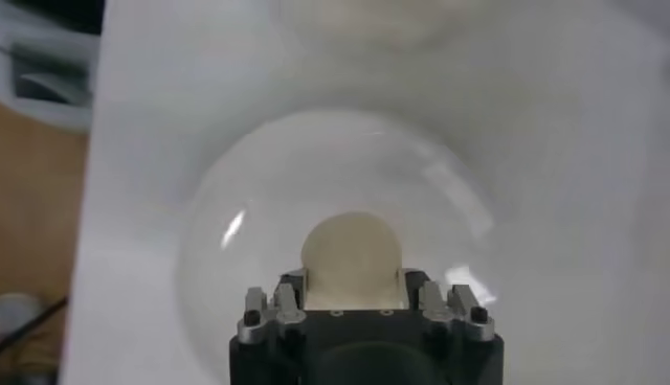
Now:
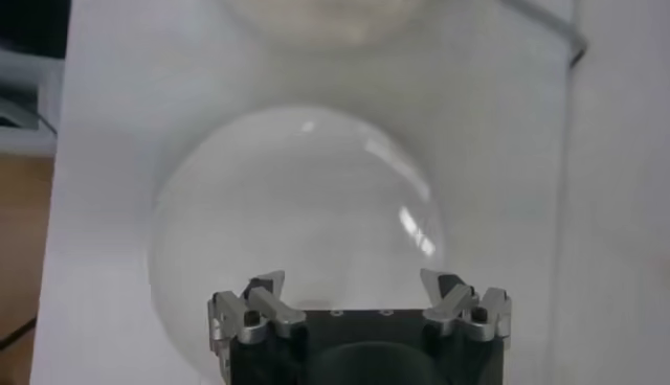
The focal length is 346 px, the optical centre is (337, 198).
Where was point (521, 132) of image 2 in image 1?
[596, 151]
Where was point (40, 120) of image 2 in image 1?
[90, 101]
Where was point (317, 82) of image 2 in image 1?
[363, 85]
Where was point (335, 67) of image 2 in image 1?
[384, 69]
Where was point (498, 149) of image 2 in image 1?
[566, 169]
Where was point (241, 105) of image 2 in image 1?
[278, 108]
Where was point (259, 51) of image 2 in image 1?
[300, 49]
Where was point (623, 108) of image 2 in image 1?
out of view
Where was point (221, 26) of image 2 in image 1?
[261, 20]
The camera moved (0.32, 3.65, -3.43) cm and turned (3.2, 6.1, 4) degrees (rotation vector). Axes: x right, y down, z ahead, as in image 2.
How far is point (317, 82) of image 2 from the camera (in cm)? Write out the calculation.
Same point in image 1: (363, 85)
Lens distortion: small
Without the rotation = (363, 85) rotated by (-3.2, -6.1, -4) degrees = (319, 106)
Shift in y = 106 - 82 = 24 px
Pixels from centre = 106 - 198 = -92 px
Depth = (focal length * move down - pixels from centre * move ahead) / shift = (346 * 3.65 - (-92) * (-3.43)) / 24 = (1262.9 - 315.56) / 24 = 947.34 / 24 = 39.5 cm
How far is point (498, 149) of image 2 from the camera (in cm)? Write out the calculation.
Same point in image 1: (566, 169)
Lens distortion: small
Without the rotation = (566, 169) rotated by (-3.2, -6.1, -4) degrees = (514, 176)
Shift in y = 176 - 149 = 27 px
Pixels from centre = 176 - 198 = -22 px
Depth = (focal length * move down - pixels from centre * move ahead) / shift = (346 * 3.65 - (-22) * (-3.43)) / 27 = (1262.9 - 75.46) / 27 = 1187.44 / 27 = 44.0 cm
